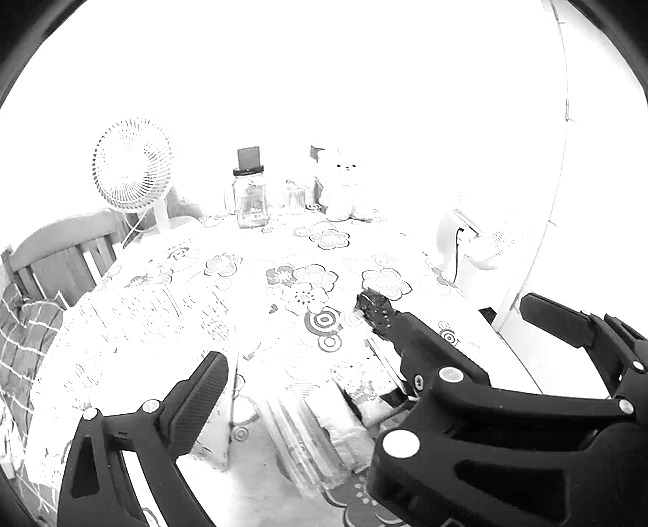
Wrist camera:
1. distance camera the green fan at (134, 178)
13.3 inches
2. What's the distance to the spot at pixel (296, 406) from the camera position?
8.0 inches
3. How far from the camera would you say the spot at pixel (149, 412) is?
2.4 inches
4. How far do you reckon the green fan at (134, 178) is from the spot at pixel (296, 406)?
18.9 inches
